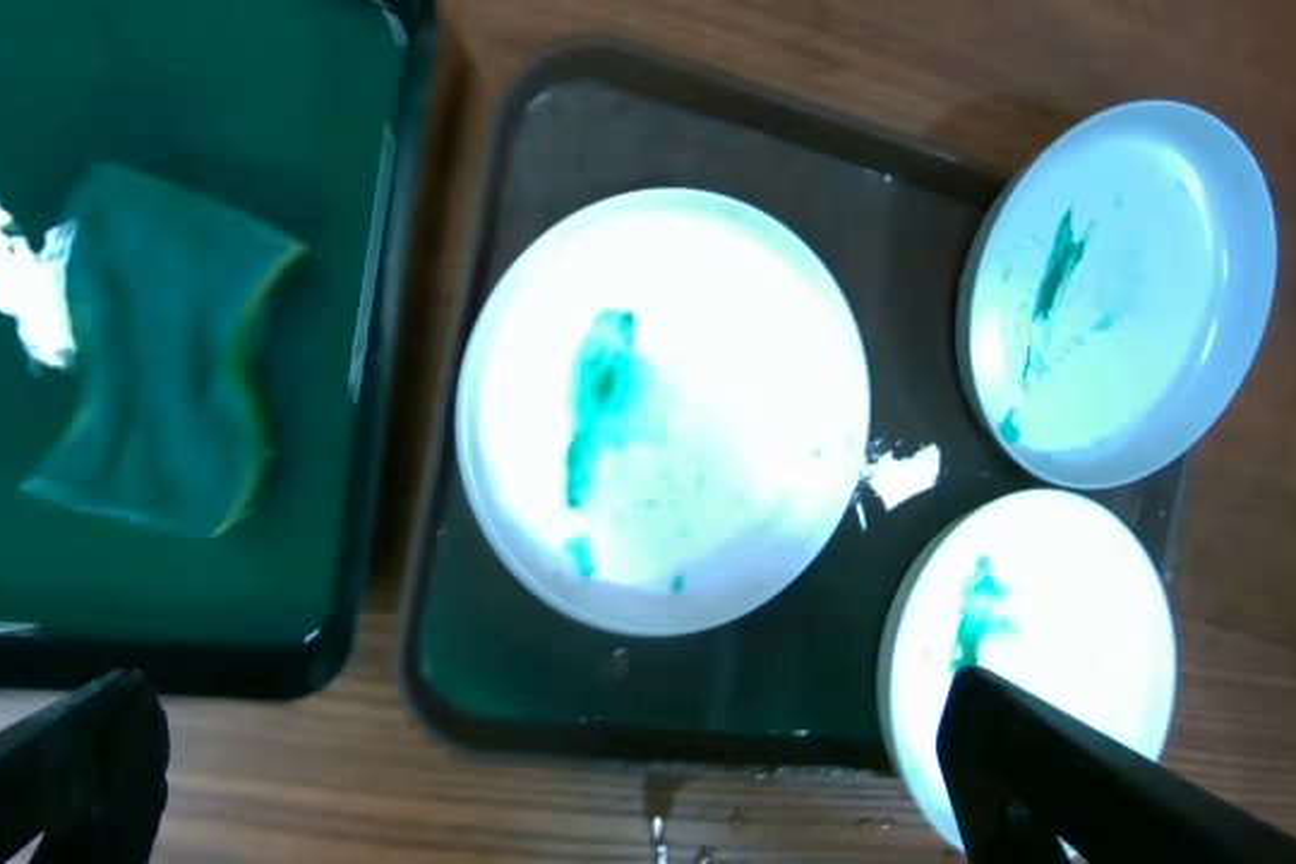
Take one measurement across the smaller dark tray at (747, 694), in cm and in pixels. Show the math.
Real size ≈ 30.0 cm
Opposite edges: (673, 758), (805, 104)
Size in the image = √((805 − 673)² + (758 − 104)²) = 667 px
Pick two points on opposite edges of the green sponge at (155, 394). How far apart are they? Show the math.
Real size ≈ 12.2 cm
Opposite edges: (135, 522), (189, 192)
Size in the image = √((189 − 135)² + (522 − 192)²) = 334 px
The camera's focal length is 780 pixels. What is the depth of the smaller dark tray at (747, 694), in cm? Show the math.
Distance = focal length × real size / size in the image = 780 × 30.0 / 667 = 35.1 cm
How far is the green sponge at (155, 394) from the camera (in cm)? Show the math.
Distance = focal length × real size / size in the image = 780 × 12.2 / 334 = 28.5 cm
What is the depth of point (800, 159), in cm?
35.1
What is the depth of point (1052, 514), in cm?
39.0
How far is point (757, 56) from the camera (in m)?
0.343
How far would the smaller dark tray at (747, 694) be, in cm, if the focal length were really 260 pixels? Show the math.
Distance = focal length × real size / size in the image = 260 × 30.0 / 667 = 11.7 cm
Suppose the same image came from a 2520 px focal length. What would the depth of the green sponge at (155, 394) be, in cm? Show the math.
Distance = focal length × real size / size in the image = 2520 × 12.2 / 334 = 92.0 cm
